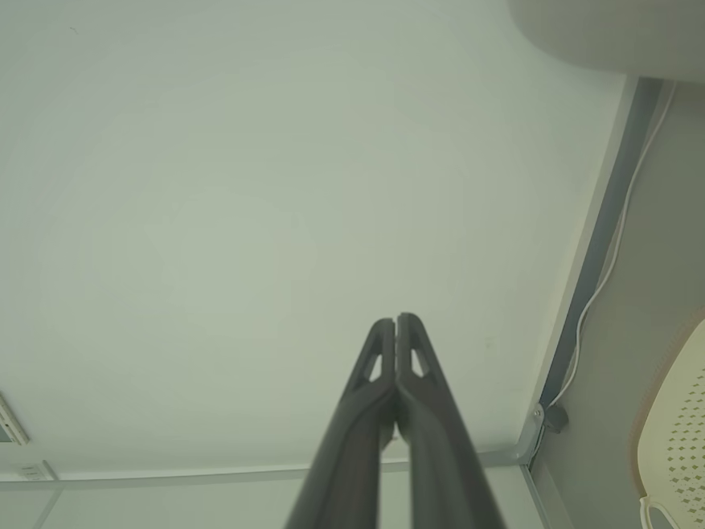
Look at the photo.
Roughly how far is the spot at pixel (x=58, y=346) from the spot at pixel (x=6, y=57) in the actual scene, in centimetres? 53.2 centimetres
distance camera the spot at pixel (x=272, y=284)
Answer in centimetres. 80.2 centimetres
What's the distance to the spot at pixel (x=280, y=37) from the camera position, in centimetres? 63.2 centimetres
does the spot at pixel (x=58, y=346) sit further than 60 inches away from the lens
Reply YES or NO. NO
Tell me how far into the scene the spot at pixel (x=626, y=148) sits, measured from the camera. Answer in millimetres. 690 millimetres
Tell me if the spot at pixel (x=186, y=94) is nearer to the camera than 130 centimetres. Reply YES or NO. YES
